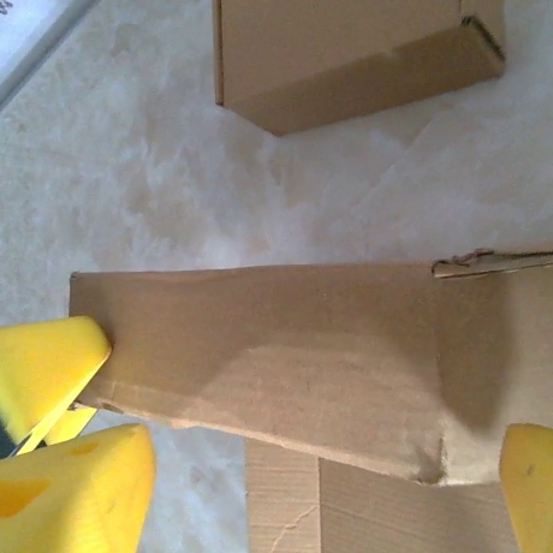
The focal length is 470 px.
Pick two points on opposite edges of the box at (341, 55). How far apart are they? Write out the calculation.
True size ≈ 15.9 cm
Opposite edges: (215, 55), (503, 55)
Size in pixels = 503 − 215 = 288 px
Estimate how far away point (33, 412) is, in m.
0.129
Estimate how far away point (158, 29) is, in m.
0.394
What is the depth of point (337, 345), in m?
0.106
